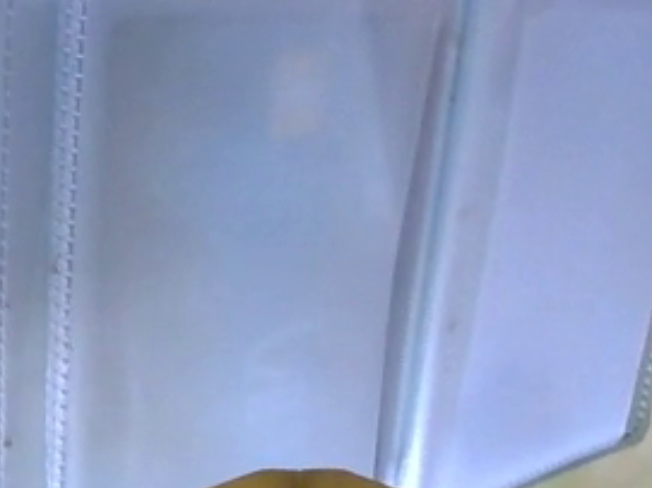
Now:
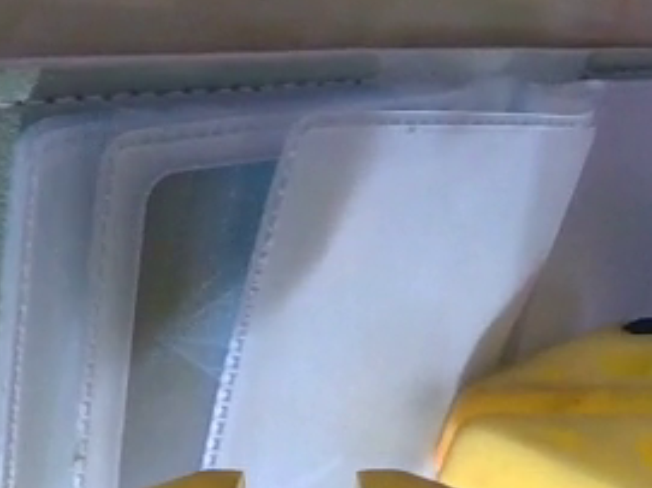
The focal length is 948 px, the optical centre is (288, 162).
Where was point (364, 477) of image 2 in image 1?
on the gripper
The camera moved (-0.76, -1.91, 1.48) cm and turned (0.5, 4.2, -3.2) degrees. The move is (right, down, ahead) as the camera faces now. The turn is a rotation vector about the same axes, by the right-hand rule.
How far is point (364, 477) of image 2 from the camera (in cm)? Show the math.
Match in image 1: it moves with the camera, so can't triangulate
Depth by eye ≈ 8.8 cm
